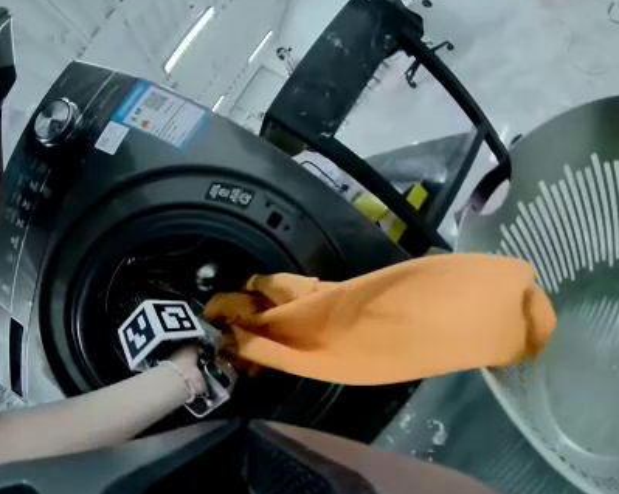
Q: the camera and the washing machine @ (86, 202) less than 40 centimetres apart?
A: yes
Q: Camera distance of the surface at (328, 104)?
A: 50.8 centimetres
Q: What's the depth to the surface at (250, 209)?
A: 29.9 centimetres
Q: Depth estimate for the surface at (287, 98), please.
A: 48.1 centimetres
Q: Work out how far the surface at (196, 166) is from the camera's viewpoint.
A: 25.9 centimetres
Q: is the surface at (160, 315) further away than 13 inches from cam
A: no
